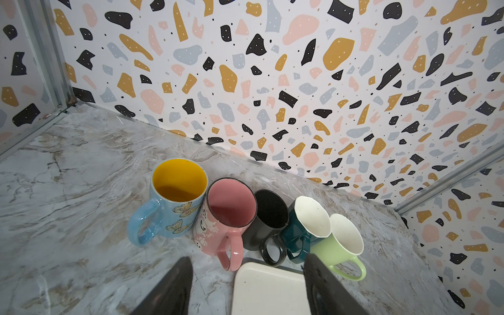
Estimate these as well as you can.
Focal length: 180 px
- From the camera's view, to catch the butterfly mug at pixel [179, 179] before it topples sideways into the green mug at pixel [340, 247], put the support on its left or right side?
- right
- Suppose the image is rotated so its left edge becomes the top edge. Would the butterfly mug at pixel [179, 179] be below or above the green mug at pixel [340, 247]?
- above
- With a dark bar growing down from the image's top, would the butterfly mug at pixel [179, 179] stay uncovered longer than the green mug at pixel [340, 247]?
- no
